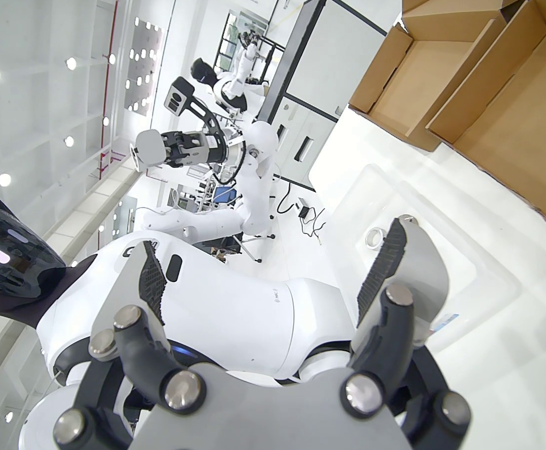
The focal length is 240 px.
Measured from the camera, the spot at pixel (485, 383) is 10.3 inches away.
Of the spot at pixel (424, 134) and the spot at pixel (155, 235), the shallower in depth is the spot at pixel (424, 134).
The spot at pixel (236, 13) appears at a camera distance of 180.4 inches.
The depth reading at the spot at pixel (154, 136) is 15.5 inches.
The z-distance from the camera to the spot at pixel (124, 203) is 234.0 inches.
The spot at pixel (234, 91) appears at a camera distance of 70.9 inches.
